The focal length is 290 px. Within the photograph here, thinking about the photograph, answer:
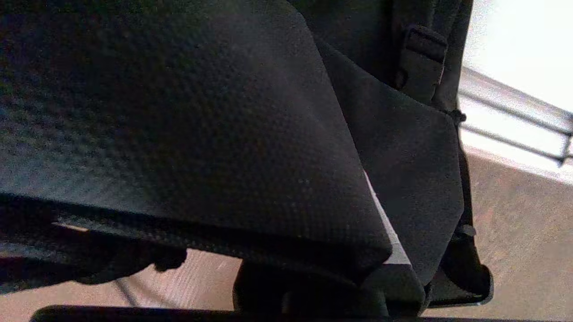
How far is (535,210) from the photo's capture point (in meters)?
0.622

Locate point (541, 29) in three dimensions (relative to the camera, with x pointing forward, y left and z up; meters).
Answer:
(0.399, -0.351, 0.187)

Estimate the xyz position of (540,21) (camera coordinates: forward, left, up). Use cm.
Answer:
(39.5, -34.6, 19.6)

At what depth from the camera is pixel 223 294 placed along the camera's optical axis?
45.0cm

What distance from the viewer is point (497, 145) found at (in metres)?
0.441

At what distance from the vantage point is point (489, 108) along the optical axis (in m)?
0.418

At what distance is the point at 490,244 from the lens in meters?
0.611

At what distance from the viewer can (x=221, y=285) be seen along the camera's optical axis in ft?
1.461

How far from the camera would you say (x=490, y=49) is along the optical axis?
38.7cm

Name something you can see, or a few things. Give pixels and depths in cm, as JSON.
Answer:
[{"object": "wardrobe track", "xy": [515, 107], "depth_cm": 43.0}]

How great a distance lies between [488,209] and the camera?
0.578 metres

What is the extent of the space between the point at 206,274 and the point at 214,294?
4.1 centimetres

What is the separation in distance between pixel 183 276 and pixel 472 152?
46.6 cm

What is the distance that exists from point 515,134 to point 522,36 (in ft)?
0.467
